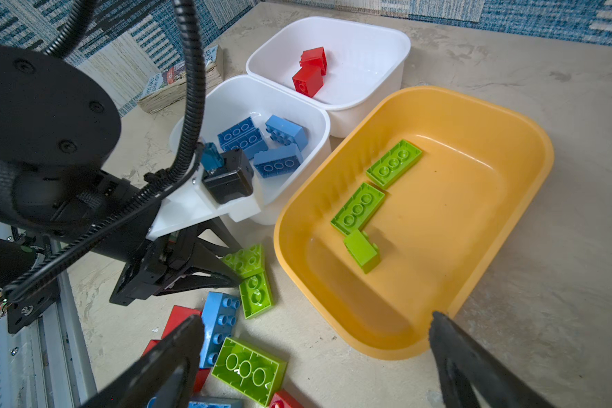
Prompt: Would denying that the green lego @ (401, 157) is to the right of the green brick @ (248, 368) be a mistake?
Response: yes

Prompt: Which has fewer pixel columns between it and the image's left edge: the green lego @ (401, 157) or the green brick @ (248, 368)?
Response: the green brick

Prompt: Viewed upside down, would the green brick @ (248, 368) look lower in the photo than the blue brick @ (277, 161)?
Response: no

